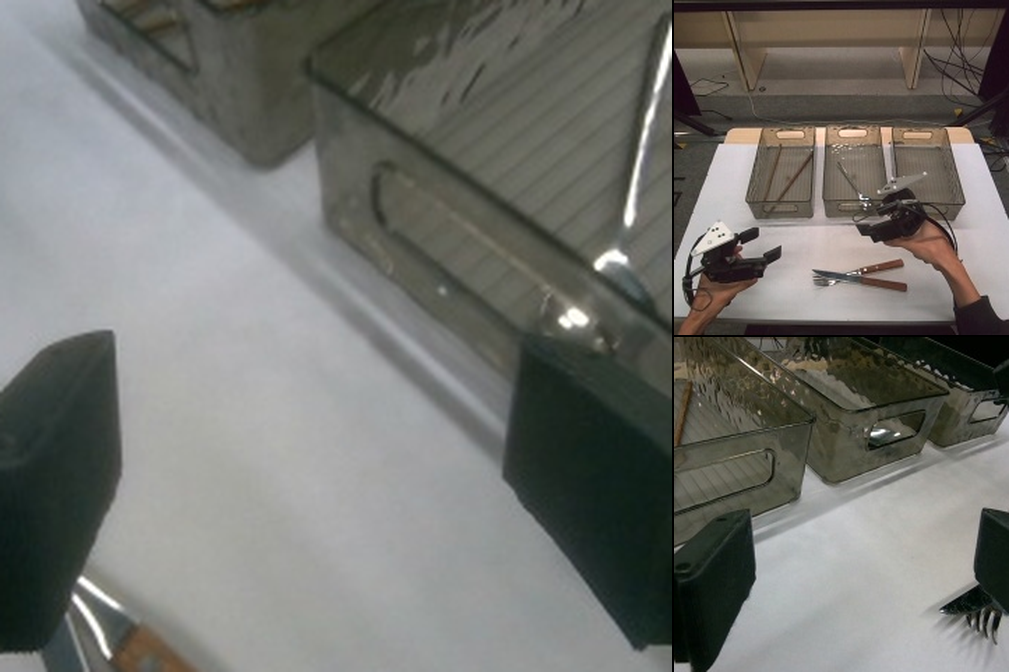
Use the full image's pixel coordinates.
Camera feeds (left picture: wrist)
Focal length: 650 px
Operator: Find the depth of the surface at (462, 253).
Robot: 23.1 centimetres
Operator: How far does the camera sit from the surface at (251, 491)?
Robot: 21.2 centimetres
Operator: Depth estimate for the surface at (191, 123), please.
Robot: 28.6 centimetres
